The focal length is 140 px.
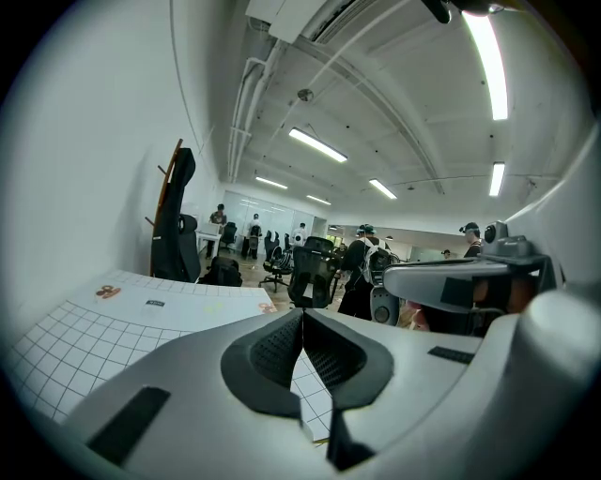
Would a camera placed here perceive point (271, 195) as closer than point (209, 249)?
No

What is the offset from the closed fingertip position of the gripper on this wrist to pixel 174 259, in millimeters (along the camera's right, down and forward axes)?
(-945, 102, 729)

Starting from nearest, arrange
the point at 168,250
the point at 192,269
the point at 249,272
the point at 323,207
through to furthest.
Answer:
1. the point at 168,250
2. the point at 192,269
3. the point at 249,272
4. the point at 323,207

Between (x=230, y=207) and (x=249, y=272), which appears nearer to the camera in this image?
(x=249, y=272)

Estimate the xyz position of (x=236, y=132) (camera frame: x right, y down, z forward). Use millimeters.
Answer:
(-1188, -1946, 2116)

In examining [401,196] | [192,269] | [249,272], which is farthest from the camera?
[401,196]

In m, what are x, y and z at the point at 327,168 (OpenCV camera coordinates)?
(0.935, -2.502, 4.707)

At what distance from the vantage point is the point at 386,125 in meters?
2.087

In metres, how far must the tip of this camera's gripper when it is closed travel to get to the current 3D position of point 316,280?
1.378

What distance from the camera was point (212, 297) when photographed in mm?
665

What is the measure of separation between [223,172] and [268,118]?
2639mm

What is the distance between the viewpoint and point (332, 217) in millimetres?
5852

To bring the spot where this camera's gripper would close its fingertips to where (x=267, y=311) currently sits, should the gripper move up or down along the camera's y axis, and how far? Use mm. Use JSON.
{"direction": "down", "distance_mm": 333}

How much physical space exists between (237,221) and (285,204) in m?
1.995

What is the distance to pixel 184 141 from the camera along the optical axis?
112.2 cm

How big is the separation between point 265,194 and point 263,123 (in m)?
2.668

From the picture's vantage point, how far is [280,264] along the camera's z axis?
2.717m

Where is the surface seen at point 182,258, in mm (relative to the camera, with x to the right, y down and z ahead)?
(-947, 161, 940)

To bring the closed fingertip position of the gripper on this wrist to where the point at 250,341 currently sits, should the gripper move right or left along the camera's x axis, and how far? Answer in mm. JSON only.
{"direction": "left", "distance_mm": 32}

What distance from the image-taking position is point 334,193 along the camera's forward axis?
5893 millimetres

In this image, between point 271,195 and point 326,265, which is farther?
point 271,195

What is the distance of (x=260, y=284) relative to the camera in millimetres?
2785

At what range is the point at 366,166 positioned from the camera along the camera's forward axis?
3835mm

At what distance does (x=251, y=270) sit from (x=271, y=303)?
3112 mm

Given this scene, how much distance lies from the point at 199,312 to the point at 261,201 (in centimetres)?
519.1

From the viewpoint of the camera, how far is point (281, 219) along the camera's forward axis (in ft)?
18.059

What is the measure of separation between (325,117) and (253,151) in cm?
310.5
